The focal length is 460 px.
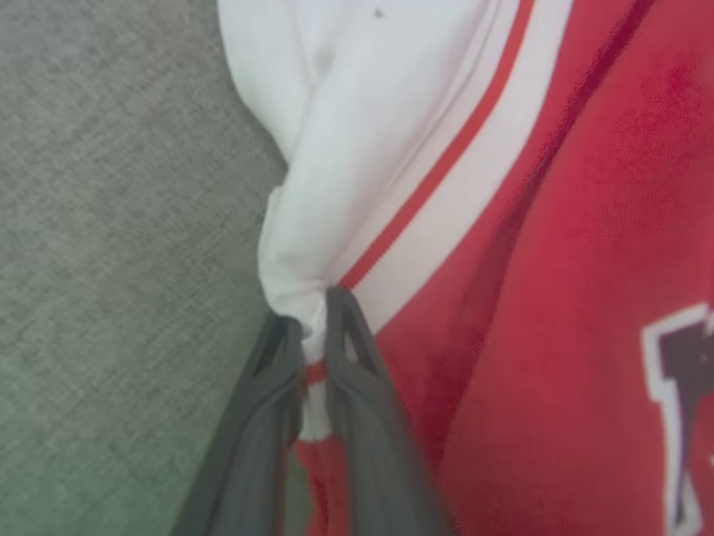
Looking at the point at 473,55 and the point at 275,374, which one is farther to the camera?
the point at 473,55

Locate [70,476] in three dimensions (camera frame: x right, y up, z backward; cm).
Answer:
(-5.3, -3.9, -8.2)

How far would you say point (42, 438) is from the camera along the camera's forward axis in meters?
0.082

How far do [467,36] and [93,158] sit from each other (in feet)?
0.267

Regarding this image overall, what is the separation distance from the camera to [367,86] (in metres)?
0.088

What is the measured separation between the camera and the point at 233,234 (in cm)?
9.3

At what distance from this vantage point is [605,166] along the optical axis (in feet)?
0.320

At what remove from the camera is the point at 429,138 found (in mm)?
99

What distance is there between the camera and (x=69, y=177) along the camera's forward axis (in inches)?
3.44

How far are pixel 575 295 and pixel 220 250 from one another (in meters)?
0.069

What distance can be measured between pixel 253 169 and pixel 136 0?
0.144ft

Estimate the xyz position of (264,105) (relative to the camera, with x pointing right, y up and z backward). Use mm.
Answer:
(-19, 33, -93)

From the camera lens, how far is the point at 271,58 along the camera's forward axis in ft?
0.300

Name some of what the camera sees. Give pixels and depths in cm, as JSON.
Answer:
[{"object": "garment", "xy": [586, 227], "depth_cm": 9.2}]

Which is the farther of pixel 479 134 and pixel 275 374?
pixel 479 134

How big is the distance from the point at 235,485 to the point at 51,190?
6.7 centimetres

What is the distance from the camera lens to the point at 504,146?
10.3 cm
